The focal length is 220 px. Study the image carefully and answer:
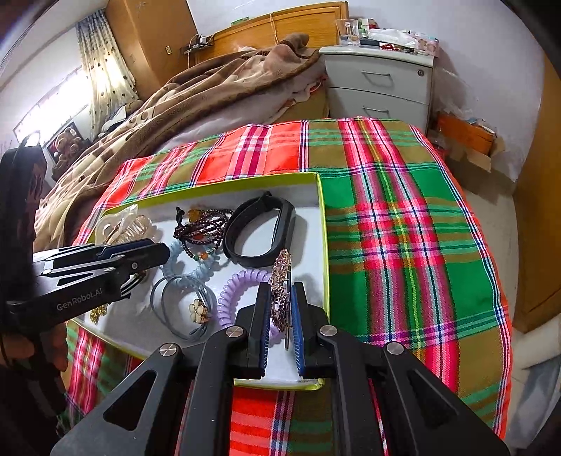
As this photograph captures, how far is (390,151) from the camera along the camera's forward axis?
21.4cm

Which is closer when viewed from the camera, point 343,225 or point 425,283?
point 425,283

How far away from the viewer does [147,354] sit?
12.9 centimetres

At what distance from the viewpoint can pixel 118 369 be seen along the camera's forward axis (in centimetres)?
12.6

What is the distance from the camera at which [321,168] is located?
0.220m

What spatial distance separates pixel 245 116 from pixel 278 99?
0.145 m

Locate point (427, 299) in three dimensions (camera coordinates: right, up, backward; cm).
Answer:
(10.2, -4.4, -11.8)

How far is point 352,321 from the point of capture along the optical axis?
0.124 meters

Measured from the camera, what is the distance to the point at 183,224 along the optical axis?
0.695 feet

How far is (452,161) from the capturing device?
0.692 m

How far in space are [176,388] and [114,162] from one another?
608mm

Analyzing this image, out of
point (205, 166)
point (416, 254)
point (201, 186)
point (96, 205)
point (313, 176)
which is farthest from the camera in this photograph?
point (96, 205)

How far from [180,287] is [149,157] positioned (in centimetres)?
33.0

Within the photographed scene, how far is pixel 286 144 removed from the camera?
0.821ft

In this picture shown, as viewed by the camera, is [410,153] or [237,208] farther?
[410,153]

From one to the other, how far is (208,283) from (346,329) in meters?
0.107

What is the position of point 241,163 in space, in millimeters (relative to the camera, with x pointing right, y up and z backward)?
(-45, 85, -245)

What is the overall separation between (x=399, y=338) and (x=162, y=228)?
0.242 m

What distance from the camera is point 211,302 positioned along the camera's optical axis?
0.147 meters

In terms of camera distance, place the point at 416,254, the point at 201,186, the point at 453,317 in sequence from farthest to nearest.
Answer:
the point at 201,186 → the point at 416,254 → the point at 453,317

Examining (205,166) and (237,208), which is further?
(205,166)

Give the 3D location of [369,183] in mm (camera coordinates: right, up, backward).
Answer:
(87, 50, -190)

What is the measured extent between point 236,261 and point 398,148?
0.223 m
